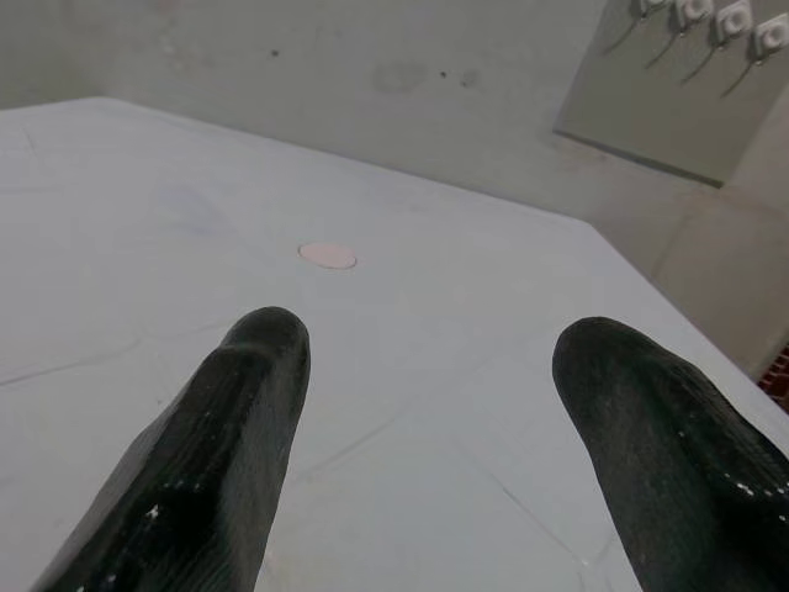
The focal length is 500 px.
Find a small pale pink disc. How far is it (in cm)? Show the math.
Location: (326, 254)
Edge pixels: (298, 253), (356, 258)
Size in the image = √((356 - 298)² + (258 - 253)²) = 58 px
Actual size ≈ 5.0 cm
Depth = focal length × actual size / size in the image = 500 × 5.0 / 58 = 43.1 cm
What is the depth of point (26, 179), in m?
0.41
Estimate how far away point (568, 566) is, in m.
0.21
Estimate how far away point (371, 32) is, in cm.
80.4
